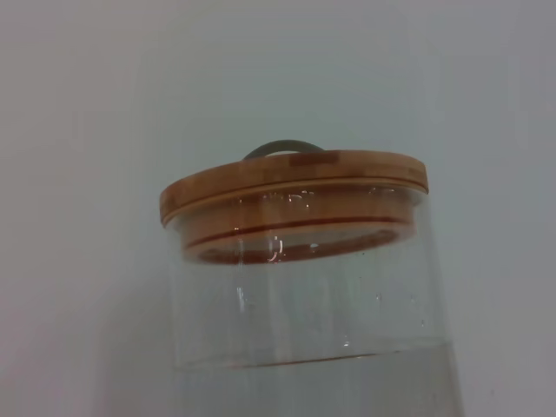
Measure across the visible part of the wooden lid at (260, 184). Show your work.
True size ≈ 13.5 cm
Edge pixels: (160, 197), (423, 164)
Apparent size = √((423 − 160)² + (197 − 164)²) = 265 px
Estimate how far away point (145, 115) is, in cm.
41.3
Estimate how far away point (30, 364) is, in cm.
34.6
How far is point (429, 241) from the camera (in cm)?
49.1
